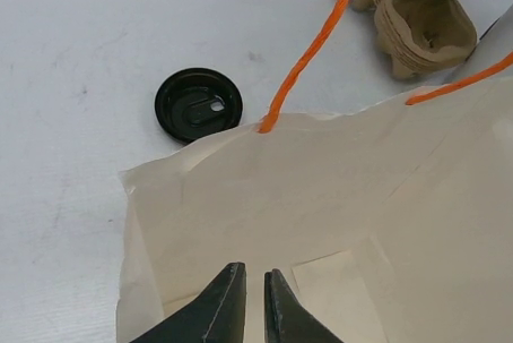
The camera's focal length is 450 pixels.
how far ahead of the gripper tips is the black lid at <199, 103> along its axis roughly 0.321 metres
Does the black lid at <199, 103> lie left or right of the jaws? left
